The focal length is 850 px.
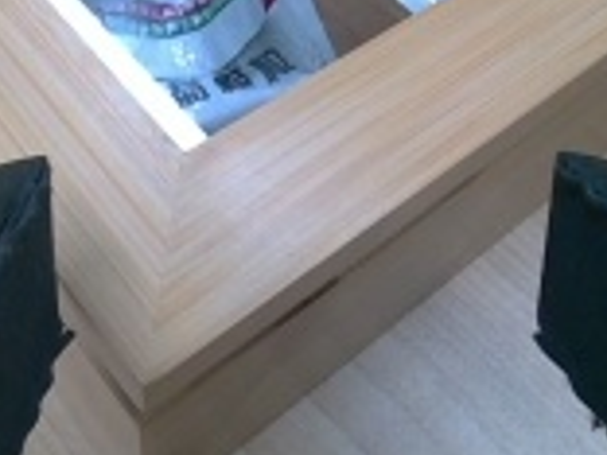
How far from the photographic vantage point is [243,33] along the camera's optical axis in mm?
149

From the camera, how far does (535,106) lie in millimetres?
130

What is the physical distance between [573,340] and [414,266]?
7.3cm

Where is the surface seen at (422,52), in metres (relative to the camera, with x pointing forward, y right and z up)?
(0.131, 0.018, 0.027)

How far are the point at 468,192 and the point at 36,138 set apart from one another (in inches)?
3.08

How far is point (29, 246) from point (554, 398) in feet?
0.511

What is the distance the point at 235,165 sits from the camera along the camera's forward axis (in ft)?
0.381

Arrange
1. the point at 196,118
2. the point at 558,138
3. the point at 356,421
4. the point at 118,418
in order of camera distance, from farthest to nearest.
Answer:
the point at 356,421
the point at 558,138
the point at 196,118
the point at 118,418

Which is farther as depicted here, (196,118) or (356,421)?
(356,421)

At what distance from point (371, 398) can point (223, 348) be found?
9.6 centimetres

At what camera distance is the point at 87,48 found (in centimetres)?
12.1

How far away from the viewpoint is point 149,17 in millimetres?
157

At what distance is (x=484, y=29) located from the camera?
0.444ft

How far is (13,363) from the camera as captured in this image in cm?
7.7

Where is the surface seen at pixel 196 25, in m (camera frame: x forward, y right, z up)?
(0.158, -0.021, 0.039)

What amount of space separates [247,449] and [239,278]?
0.091 metres

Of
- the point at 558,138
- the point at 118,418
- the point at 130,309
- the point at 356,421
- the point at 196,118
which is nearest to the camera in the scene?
the point at 130,309

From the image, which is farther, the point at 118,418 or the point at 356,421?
the point at 356,421

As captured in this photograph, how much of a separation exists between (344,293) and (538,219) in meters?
0.099

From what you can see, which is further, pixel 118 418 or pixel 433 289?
pixel 433 289

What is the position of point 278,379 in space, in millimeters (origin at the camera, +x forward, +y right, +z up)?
(160, -5, -28)

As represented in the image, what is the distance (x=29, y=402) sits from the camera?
8.2 centimetres

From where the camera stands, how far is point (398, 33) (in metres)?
0.132
